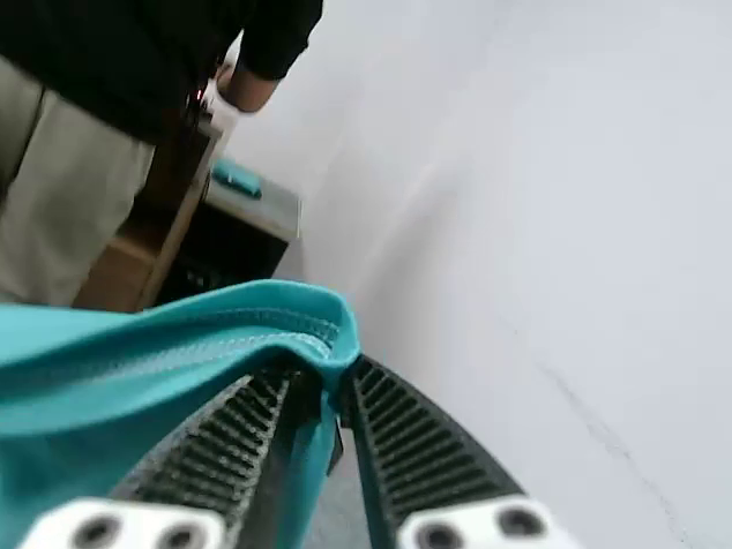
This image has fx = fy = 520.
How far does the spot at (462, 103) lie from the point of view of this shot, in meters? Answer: Around 1.371 meters.
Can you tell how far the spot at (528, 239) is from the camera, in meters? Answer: Around 0.915 meters.
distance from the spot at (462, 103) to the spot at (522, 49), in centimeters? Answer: Around 21.1 centimeters.
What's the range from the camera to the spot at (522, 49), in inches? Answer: Around 47.2 inches.
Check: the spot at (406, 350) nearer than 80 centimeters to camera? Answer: Nope.
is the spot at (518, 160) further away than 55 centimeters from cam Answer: Yep.
